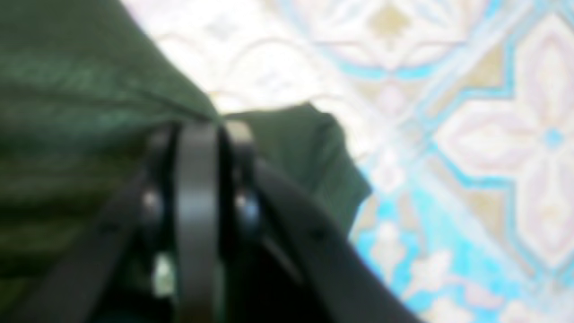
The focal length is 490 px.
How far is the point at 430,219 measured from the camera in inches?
7.54

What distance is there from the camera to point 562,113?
0.21m

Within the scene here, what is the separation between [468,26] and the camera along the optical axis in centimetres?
20.2

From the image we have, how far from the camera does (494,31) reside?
204 millimetres

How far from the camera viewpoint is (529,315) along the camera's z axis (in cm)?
19.5

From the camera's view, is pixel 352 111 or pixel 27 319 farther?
pixel 352 111

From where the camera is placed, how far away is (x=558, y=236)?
0.657 feet

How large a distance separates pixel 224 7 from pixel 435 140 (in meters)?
0.09

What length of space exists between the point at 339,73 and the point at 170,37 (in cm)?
6.4

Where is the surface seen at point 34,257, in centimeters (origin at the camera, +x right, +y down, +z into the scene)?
(-7.6, 2.9, 13.7)

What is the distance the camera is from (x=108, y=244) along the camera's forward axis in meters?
0.08

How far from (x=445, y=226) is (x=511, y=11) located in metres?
0.09

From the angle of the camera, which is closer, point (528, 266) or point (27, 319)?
point (27, 319)

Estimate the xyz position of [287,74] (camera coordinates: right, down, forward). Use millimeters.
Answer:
(-1, -32, 187)

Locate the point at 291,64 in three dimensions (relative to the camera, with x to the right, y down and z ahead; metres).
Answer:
(0.001, -0.036, 0.188)

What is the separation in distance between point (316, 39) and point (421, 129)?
51 millimetres

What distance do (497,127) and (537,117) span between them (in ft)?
0.05

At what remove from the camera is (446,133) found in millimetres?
196

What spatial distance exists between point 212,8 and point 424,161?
9.7 cm

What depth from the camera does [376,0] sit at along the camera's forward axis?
0.643 ft
